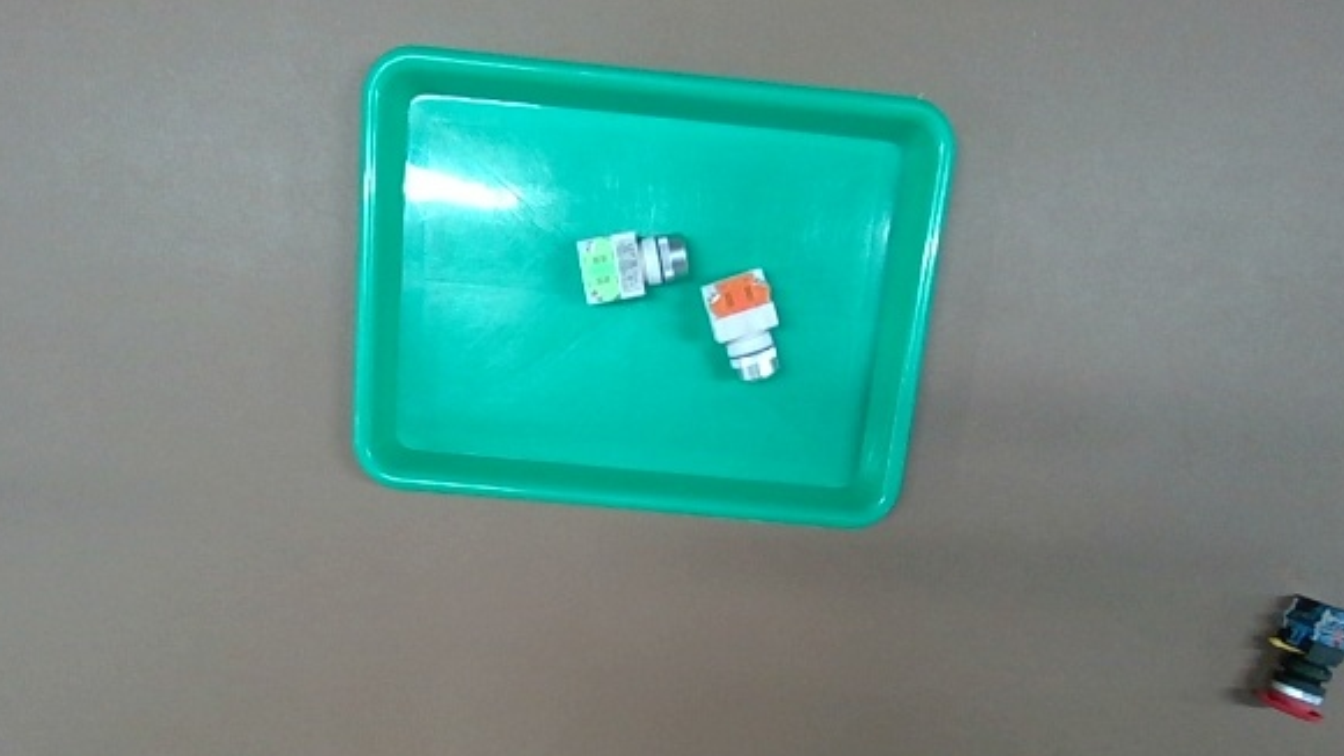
The true width of the green tray @ 504,386 is 33.4 centimeters.
The estimated depth of the green tray @ 504,386 from the camera is 56.2 centimeters.
